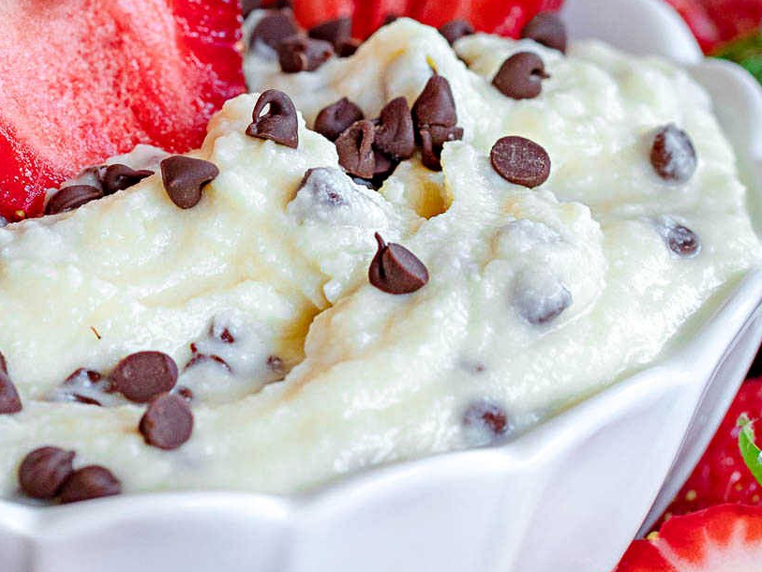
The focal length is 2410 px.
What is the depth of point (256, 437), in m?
0.226
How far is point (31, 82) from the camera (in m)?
0.263
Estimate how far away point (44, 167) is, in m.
0.263
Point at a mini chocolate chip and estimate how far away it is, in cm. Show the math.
Pixel: (434, 120)
Opposite edges: (433, 171), (438, 74)
Size in the image = sqrt((438 - 433)^2 + (171 - 74)^2) = 97 px
Physical size: about 1.0 cm
Distance from the camera = focal length * physical size / size in the image = 2410 * 1.0 / 97 = 24.8 cm
